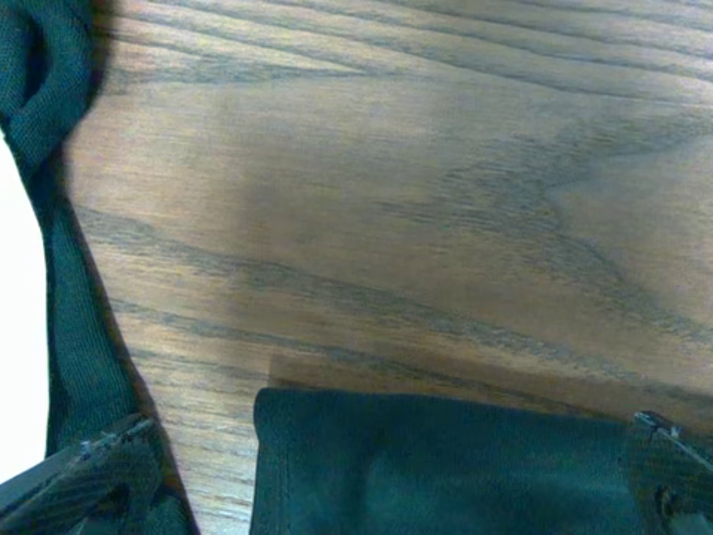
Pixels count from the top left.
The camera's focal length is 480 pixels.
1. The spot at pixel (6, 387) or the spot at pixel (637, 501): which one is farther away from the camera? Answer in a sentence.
Of the spot at pixel (6, 387) and the spot at pixel (637, 501), the more distant from the viewpoint is the spot at pixel (6, 387).
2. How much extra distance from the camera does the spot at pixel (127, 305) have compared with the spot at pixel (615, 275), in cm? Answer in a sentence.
The offset in depth of the spot at pixel (127, 305) relative to the spot at pixel (615, 275) is 2.1 centimeters.
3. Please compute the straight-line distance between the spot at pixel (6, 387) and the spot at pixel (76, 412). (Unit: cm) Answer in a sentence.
The real-world distance between the spot at pixel (6, 387) and the spot at pixel (76, 412) is approximately 1.8 centimeters.
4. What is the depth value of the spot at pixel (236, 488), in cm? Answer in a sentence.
From the lens, the spot at pixel (236, 488) is about 14.5 centimeters away.
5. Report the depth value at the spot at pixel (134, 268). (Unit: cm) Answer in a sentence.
Seen from the camera, the spot at pixel (134, 268) lies at a depth of 15.6 centimeters.
